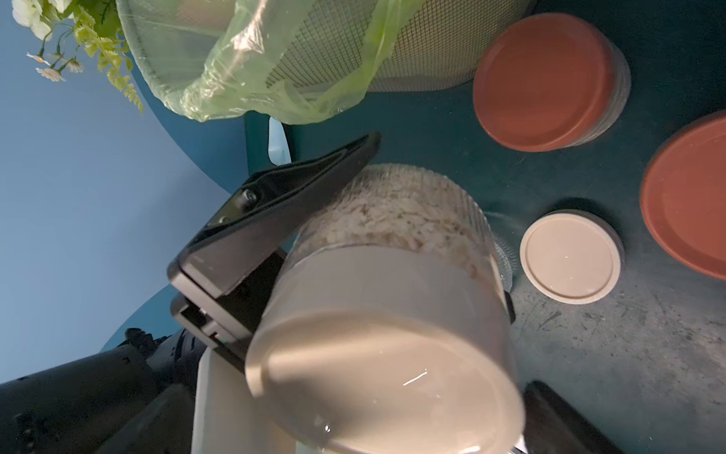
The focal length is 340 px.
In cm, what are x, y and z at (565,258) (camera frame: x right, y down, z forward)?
(18.7, 2.6, 32.6)

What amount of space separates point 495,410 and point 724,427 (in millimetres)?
328

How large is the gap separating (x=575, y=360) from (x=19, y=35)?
82.4 centimetres

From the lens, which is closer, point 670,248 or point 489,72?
point 670,248

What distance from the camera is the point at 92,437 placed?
14.4 cm

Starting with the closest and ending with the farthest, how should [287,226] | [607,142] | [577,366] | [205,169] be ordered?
[287,226] → [607,142] → [577,366] → [205,169]

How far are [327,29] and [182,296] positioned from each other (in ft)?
0.460

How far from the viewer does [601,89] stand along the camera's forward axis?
206mm

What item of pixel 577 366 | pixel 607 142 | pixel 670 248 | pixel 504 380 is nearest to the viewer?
pixel 504 380

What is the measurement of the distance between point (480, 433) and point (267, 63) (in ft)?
0.494

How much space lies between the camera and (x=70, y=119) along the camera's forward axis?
0.532 metres

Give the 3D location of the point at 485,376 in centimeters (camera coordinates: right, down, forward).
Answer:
(3.0, 3.4, 8.6)

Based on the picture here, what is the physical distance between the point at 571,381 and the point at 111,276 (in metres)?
0.742

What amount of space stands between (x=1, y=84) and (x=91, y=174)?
0.527 feet

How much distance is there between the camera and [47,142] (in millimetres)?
517

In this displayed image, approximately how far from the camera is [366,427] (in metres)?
0.113

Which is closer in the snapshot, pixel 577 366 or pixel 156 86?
pixel 156 86

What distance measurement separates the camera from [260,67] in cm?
14.8

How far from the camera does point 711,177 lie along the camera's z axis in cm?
18.2

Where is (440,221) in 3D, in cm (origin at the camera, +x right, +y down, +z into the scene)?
(2.3, -0.2, 10.5)

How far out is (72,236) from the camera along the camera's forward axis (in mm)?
569

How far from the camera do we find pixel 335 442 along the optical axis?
0.116 m

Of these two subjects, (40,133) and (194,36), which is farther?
(40,133)
